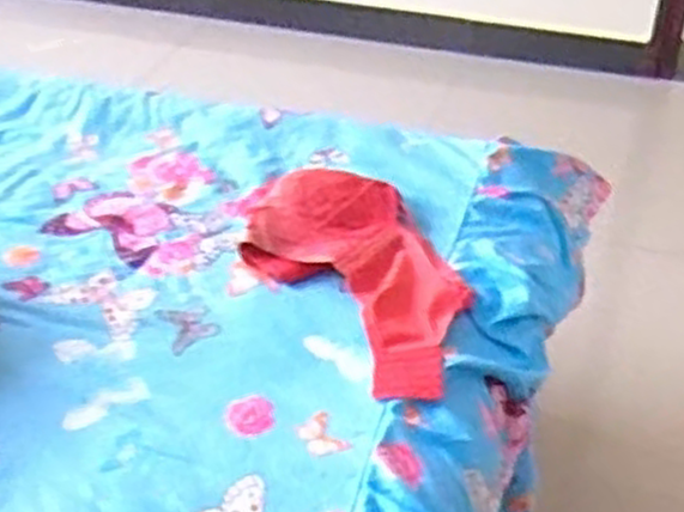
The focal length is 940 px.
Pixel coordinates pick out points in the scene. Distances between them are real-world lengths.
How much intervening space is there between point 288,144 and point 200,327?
0.39 meters

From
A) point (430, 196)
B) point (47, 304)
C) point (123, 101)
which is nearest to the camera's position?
point (47, 304)

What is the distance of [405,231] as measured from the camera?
44.11 inches

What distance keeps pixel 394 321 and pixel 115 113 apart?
675 millimetres

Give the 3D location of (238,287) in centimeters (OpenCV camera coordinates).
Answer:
(-12.1, 3.7, 110.0)

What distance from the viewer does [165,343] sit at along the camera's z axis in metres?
1.04

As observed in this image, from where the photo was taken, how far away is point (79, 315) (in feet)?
3.57

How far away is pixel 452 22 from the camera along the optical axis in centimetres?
285.2

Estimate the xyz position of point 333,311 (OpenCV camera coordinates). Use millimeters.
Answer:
(-9, 62, 1042)

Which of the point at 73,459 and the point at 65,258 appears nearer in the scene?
the point at 73,459

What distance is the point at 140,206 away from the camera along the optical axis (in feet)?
4.16

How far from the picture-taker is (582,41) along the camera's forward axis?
2736 mm

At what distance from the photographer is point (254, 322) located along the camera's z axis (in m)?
1.05

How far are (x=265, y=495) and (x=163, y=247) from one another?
42.8 centimetres

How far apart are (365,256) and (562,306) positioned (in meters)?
0.24

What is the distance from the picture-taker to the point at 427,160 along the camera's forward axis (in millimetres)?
1293

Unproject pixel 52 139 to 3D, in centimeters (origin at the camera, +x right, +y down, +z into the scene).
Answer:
(-45.3, -18.2, 147.9)

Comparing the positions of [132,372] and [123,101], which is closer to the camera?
[132,372]

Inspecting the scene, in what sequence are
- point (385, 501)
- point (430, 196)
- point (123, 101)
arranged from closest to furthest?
point (385, 501)
point (430, 196)
point (123, 101)

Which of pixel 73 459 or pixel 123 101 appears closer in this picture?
pixel 73 459

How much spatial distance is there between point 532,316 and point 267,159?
48.3 centimetres

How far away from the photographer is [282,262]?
43.15 inches

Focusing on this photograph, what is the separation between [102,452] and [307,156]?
55.5cm
